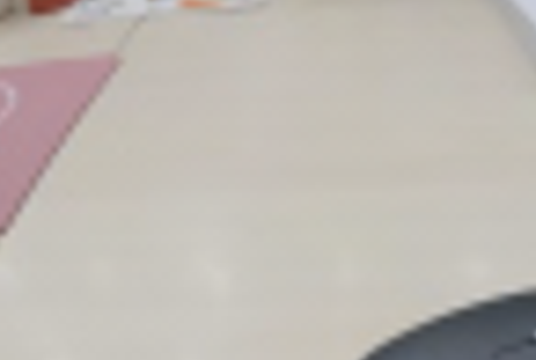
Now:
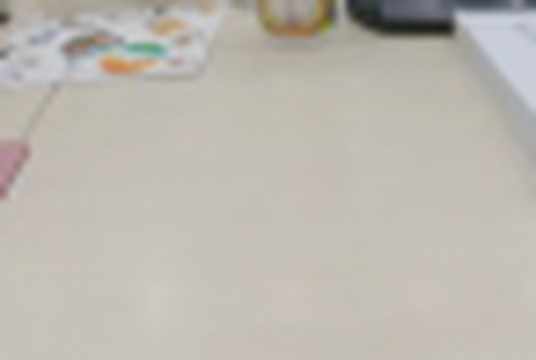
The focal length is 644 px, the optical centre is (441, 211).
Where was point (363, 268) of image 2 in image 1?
[391, 130]
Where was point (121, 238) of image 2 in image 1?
[200, 114]
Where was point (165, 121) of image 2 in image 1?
[236, 39]
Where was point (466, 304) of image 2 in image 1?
[470, 154]
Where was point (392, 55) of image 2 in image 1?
out of view
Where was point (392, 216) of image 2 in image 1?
[417, 99]
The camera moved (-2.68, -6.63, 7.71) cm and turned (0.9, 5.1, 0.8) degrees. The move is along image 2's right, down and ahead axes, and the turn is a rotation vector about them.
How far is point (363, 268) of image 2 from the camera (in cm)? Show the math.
In image 1: (391, 130)
Lens distortion: small
With the camera's turn undone = (391, 130) rotated by (-0.9, -5.1, -0.8) degrees = (332, 141)
Parallax in y = 141 - 268 = -127 px
Pixels from centre = 141 - 211 = -70 px
Depth = (focal length * move down - pixels from centre * move ahead) / parallax = (644 * (-6.63) - (-70) * 7.71) / (-127) = (-4269.72 - (-539.7)) / (-127) = -3730.02 / (-127) = 29.4 cm
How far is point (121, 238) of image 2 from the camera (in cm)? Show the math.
In image 1: (200, 114)
Lens distortion: too large to triangulate
Depth by eye ≈ 29.1 cm
